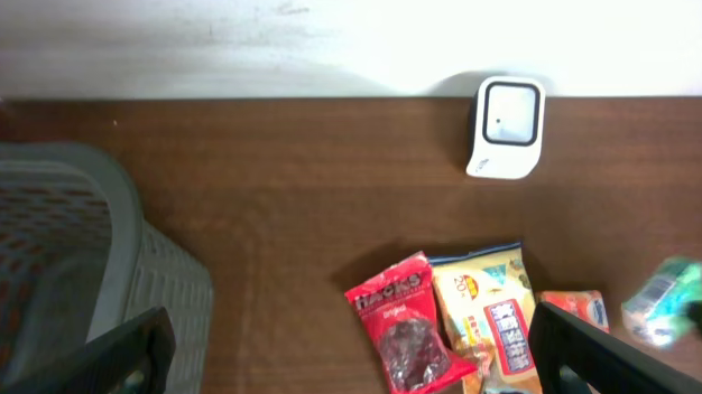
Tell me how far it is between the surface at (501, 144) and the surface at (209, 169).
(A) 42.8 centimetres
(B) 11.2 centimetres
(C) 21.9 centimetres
(A)
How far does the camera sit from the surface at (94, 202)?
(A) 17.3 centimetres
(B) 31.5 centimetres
(B)
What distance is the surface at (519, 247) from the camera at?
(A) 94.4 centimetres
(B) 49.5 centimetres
(B)
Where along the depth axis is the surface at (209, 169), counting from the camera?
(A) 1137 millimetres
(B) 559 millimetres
(B)
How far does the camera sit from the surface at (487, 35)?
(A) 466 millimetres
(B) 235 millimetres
(A)
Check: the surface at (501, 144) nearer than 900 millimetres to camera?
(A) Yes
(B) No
(A)
